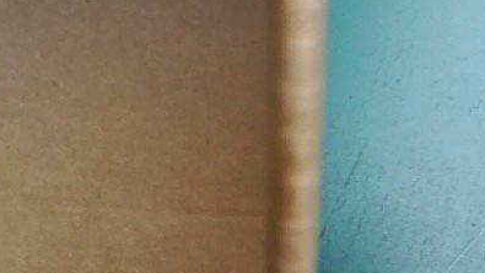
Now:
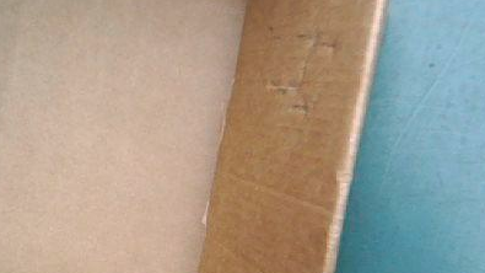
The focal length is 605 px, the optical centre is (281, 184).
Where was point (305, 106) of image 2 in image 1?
moved
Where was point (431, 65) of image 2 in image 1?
[473, 224]
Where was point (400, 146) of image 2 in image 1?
out of view
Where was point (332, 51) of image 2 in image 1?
moved
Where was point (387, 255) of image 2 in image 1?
out of view
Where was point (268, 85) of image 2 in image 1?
moved
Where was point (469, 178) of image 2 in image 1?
out of view
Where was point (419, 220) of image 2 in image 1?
out of view
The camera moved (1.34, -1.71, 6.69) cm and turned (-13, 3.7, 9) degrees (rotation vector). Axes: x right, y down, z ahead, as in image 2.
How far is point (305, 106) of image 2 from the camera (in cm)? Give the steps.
Match in image 1: it moved, so can't triangulate
Depth ≈ 21.1 cm
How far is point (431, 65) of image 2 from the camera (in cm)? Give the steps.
Match in image 1: (473, 224)
Lens distortion: small
With the camera's turn undone = (473, 224) rotated by (13, -3.7, -9) degrees = (427, 59)
Shift in y = 59 − 65 = -6 px, too small to triangulate
Depth ≈ 28.6 cm
